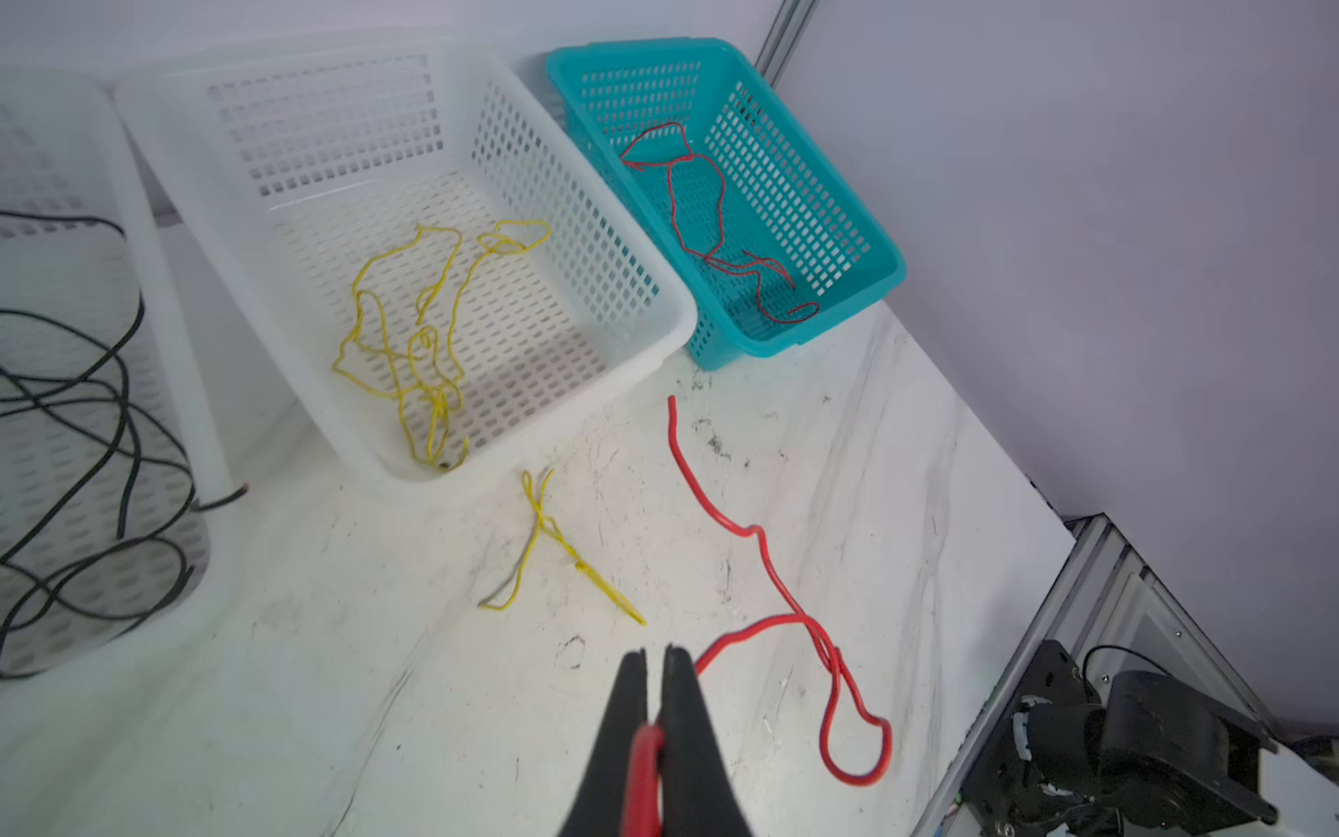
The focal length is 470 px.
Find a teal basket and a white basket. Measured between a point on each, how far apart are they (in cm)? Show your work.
Teal basket: pixel (634, 85), depth ≈ 52.2 cm
White basket: pixel (314, 144), depth ≈ 39.8 cm
Offset in the image plane ≈ 29.4 cm
Depth offset = 52.2 − 39.8 = 12.4 cm
Straight-line distance = √(offset in the image plane² + depth offset²) = √(29.4² + 12.4²) = 31.9 cm
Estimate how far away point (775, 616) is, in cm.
40.7
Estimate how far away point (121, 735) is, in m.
0.26
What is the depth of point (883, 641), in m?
0.43
